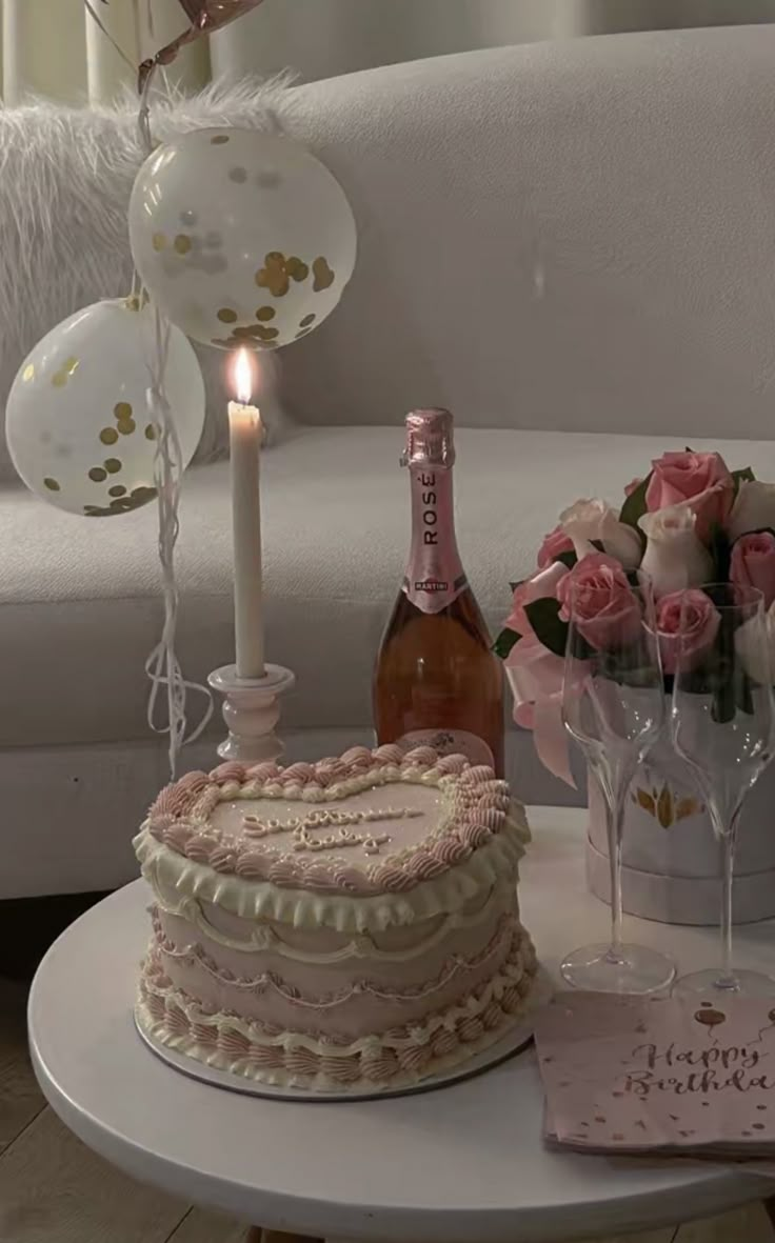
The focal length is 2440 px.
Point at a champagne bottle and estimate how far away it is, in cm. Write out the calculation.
Position in the image: (438, 624)
Endpoints: (423, 411), (445, 754)
Apparent span = sqrt((445 - 423)**2 + (754 - 411)**2) = 344 px
True span ~ 24.1 cm
Depth = focal length * true span / apparent span = 2440 * 24.1 / 344 = 170.9 cm
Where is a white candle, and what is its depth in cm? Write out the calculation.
Position in the image: (246, 522)
Endpoints: (241, 351), (249, 677)
Apparent span = sqrt((249 - 241)**2 + (677 - 351)**2) = 326 px
True span ~ 21.5 cm
Depth = focal length * true span / apparent span = 2440 * 21.5 / 326 = 160.9 cm
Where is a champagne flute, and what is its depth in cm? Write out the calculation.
Position in the image: (612, 759)
Endpoints: (616, 989), (623, 587)
Apparent span = sqrt((623 - 616)**2 + (989 - 587)**2) = 402 px
True span ~ 23.4 cm
Depth = focal length * true span / apparent span = 2440 * 23.4 / 402 = 142.0 cm
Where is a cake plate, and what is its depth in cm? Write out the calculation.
Position in the image: (362, 1094)
Endpoints: (157, 1057), (530, 1038)
Apparent span = sqrt((530 - 157)**2 + (1057 - 1038)**2) = 373 px
True span ~ 21.3 cm
Depth = focal length * true span / apparent span = 2440 * 21.3 / 373 = 139.3 cm
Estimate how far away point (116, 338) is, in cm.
186.5
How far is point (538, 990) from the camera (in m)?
1.45
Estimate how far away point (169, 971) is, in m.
1.43
